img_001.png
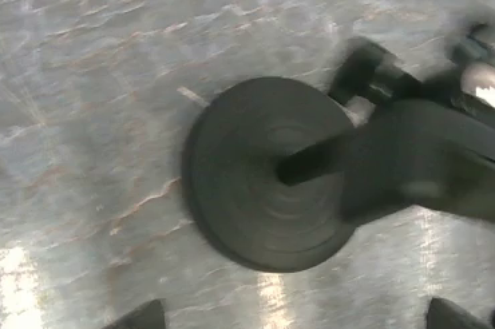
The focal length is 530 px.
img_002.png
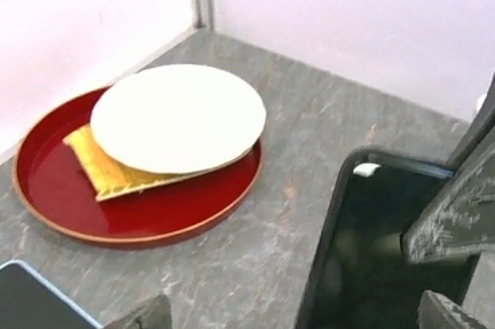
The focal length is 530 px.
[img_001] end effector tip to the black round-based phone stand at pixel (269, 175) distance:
6.0 in.
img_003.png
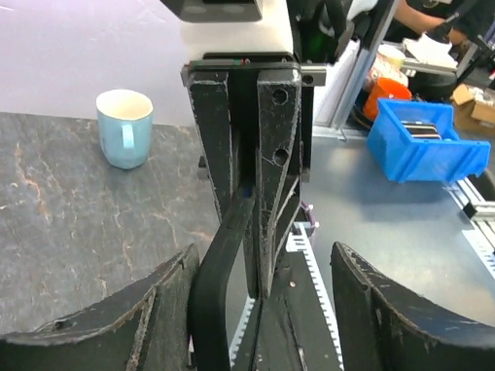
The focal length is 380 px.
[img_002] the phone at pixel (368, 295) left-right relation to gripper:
Right.
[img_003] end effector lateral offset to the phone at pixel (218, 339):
0.6 in to the left.
